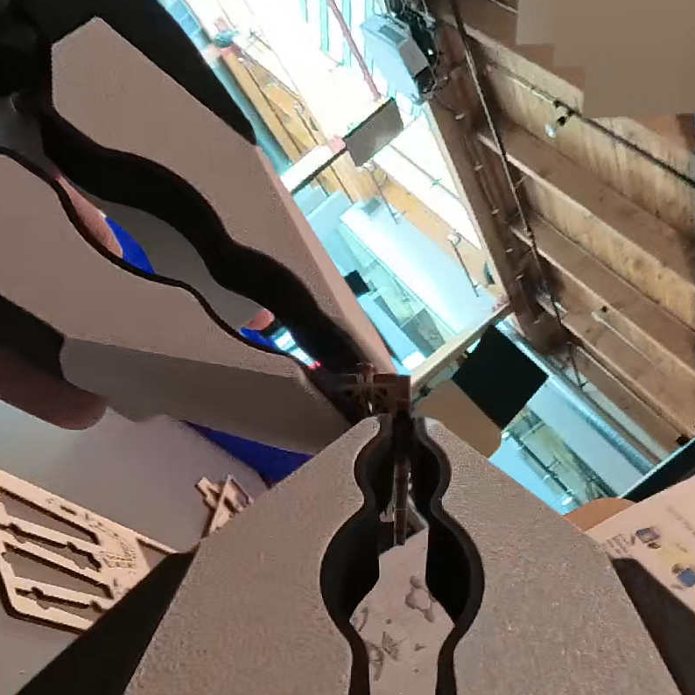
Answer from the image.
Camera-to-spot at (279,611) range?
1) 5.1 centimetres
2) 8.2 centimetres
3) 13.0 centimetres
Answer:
2)
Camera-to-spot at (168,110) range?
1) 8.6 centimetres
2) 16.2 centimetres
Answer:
2)
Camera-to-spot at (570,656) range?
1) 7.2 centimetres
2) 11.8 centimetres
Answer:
1)
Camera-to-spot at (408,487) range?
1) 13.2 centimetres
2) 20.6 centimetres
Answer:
1)
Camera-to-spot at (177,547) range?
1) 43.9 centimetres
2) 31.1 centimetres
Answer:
1)
